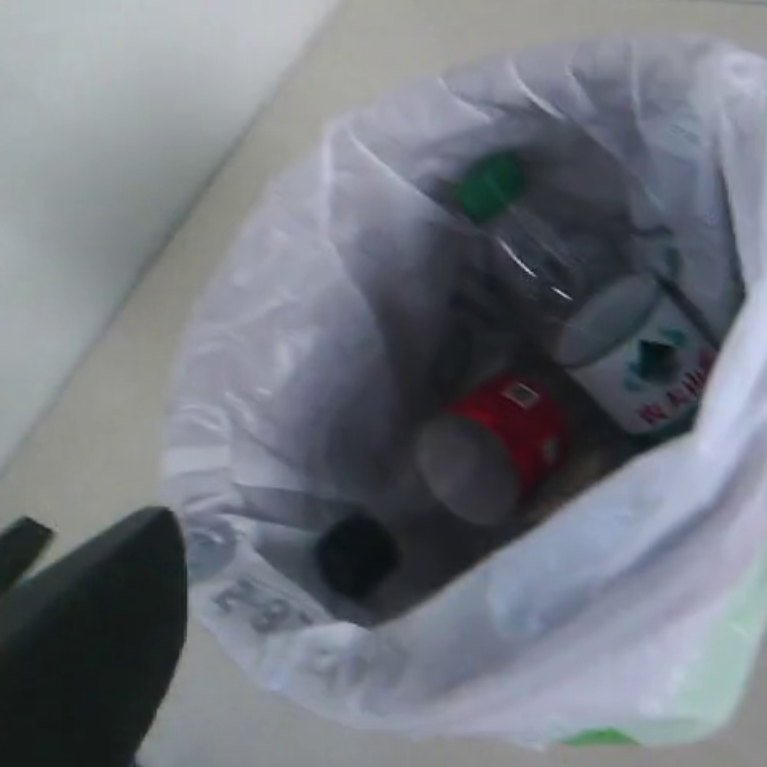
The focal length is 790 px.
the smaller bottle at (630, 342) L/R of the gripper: right
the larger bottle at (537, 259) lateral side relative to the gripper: right
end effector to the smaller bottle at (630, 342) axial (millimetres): 239
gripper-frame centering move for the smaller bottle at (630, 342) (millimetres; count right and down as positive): (67, 52)
